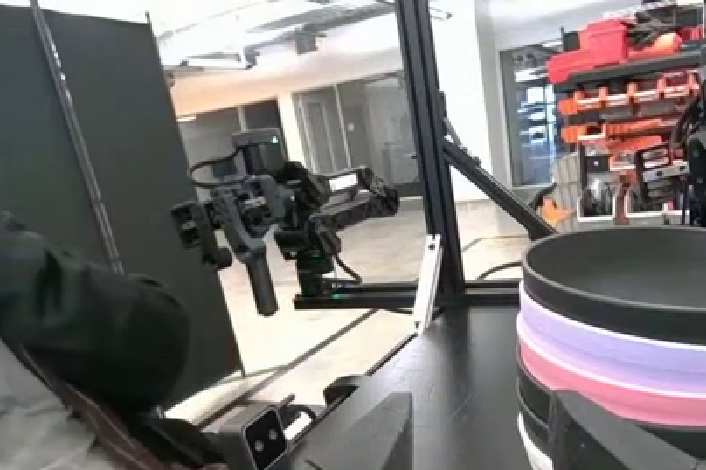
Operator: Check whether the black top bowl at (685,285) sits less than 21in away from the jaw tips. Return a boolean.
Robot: true
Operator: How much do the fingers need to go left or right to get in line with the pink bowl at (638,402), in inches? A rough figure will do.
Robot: My estimate is 3in to the right.
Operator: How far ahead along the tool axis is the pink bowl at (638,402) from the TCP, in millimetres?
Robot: 121mm or so.
